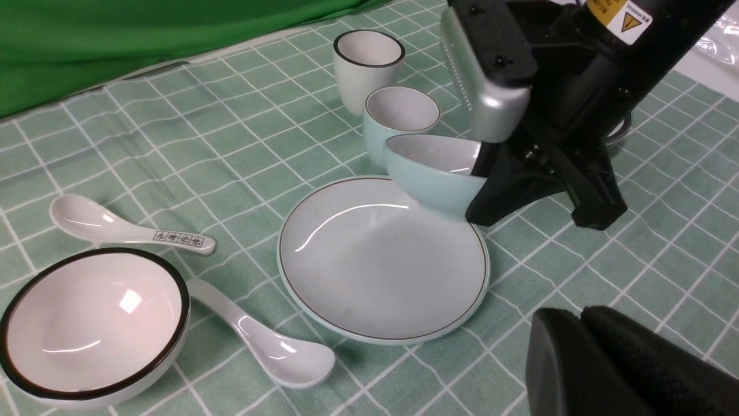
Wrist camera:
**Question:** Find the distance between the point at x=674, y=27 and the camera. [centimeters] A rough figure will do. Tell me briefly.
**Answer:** The point at x=674, y=27 has a depth from the camera of 24 cm.

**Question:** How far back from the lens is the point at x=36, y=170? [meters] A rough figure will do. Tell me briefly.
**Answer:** In camera coordinates, the point at x=36, y=170 has a depth of 0.49 m.

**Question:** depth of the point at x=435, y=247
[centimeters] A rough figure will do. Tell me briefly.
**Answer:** The point at x=435, y=247 has a depth from the camera of 47 cm.

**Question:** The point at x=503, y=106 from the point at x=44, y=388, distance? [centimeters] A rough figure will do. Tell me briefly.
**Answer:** Measured point to point, the point at x=503, y=106 and the point at x=44, y=388 are 30 cm apart.

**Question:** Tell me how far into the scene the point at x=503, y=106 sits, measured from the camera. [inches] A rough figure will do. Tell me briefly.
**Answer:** The point at x=503, y=106 appears at a camera distance of 9 in.

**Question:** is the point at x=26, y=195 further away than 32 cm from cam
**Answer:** yes

